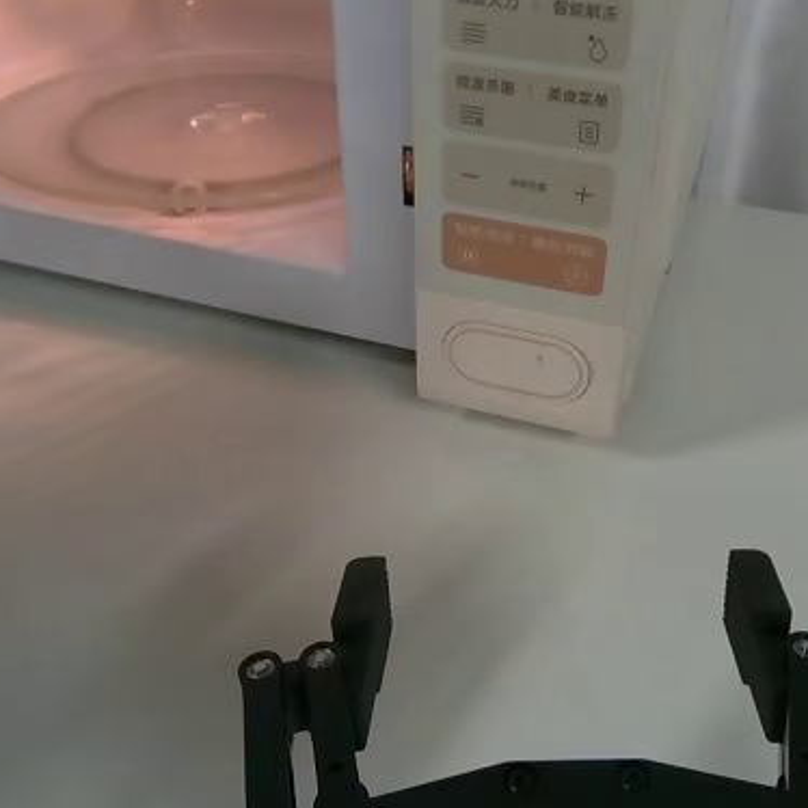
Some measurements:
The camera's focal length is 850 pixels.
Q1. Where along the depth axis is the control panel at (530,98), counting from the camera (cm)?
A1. 26.6 cm

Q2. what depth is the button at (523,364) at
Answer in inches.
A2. 12.6 in

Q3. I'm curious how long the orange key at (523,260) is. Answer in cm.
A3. 5.7 cm

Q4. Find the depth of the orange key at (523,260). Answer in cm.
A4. 29.7 cm

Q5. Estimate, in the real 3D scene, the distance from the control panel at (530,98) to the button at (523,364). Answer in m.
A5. 0.103 m

